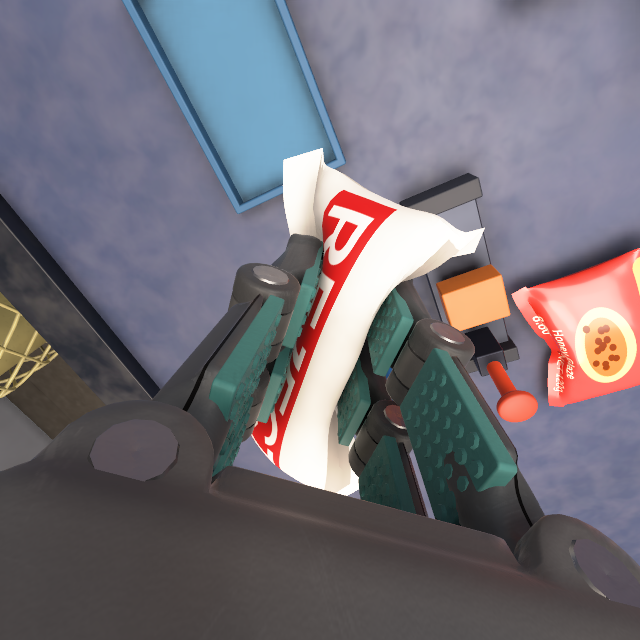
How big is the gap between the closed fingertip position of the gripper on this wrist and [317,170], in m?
0.06

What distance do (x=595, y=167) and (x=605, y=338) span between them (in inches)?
7.21

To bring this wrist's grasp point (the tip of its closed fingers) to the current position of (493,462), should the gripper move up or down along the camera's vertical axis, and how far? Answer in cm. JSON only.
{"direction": "down", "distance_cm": 1.9}

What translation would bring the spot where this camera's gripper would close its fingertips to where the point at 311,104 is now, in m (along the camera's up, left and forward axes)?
(0.216, 0.012, 0.224)

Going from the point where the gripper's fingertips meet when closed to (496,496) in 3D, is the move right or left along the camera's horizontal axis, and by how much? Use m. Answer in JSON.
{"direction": "right", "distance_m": 0.024}

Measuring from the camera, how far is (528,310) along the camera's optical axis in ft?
1.39

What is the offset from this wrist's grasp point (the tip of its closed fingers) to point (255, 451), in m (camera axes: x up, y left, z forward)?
(-0.221, 0.114, 0.481)

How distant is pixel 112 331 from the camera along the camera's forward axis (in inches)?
19.91

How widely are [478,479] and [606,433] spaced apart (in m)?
0.64

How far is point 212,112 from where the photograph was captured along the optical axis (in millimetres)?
363

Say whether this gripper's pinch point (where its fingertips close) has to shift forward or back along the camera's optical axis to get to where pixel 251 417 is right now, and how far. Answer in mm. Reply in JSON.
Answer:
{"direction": "back", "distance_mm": 28}

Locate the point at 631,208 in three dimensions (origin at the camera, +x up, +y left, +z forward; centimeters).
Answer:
(11.8, -33.0, 37.9)

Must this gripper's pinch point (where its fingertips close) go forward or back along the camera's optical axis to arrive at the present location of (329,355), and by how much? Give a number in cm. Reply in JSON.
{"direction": "back", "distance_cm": 2.2}

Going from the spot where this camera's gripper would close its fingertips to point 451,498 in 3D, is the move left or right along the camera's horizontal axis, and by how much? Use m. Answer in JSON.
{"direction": "right", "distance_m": 0.020}

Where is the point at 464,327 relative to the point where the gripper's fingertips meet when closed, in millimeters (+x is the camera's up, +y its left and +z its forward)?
(-5, -152, 255)

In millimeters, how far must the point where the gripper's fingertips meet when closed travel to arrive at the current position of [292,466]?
54

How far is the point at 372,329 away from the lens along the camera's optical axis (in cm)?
11.8

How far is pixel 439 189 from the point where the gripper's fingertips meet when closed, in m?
0.30

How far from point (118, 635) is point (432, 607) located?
0.03m

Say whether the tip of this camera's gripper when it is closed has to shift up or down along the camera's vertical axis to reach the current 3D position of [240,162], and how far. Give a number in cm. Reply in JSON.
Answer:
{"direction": "up", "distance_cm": 17.3}
